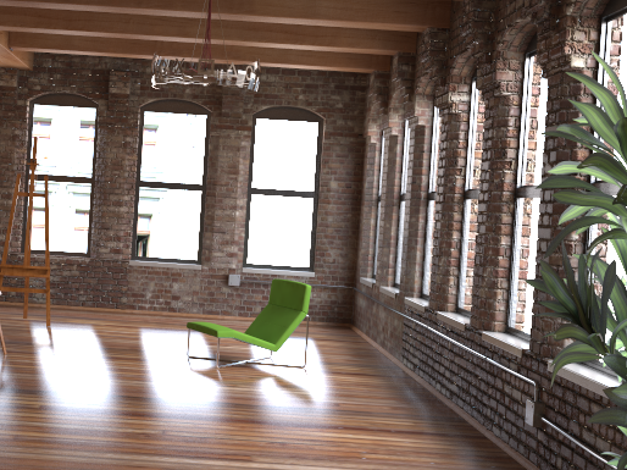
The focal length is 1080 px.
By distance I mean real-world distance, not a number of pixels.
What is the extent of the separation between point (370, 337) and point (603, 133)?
945 centimetres

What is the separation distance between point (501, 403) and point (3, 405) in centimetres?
337

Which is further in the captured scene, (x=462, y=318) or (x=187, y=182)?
(x=187, y=182)

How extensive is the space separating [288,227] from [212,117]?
5.80ft

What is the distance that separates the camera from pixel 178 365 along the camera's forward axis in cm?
974

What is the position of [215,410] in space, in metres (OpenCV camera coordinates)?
(-0.70, 1.26, 7.72)

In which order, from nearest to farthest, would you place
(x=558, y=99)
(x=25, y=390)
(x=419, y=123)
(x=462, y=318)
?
(x=558, y=99), (x=25, y=390), (x=462, y=318), (x=419, y=123)

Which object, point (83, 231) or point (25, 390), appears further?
point (83, 231)

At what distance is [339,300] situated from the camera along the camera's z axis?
1435 cm

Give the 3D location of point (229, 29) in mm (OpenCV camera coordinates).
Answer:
(-835, -2047, 10744)

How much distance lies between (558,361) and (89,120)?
36.8 ft

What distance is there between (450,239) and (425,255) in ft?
4.65

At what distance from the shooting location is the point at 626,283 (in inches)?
164

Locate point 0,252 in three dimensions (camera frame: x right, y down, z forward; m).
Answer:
(-4.10, 0.23, 13.86)

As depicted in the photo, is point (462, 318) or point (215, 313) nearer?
point (462, 318)

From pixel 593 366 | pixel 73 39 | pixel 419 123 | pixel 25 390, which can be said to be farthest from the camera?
pixel 73 39

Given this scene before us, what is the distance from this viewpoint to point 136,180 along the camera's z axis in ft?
46.4

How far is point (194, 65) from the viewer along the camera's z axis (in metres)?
7.50

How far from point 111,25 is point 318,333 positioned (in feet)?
15.4

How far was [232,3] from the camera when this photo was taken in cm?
928

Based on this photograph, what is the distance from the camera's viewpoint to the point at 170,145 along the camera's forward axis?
1423cm

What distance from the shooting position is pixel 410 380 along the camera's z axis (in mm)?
10001

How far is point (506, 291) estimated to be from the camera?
7.98m
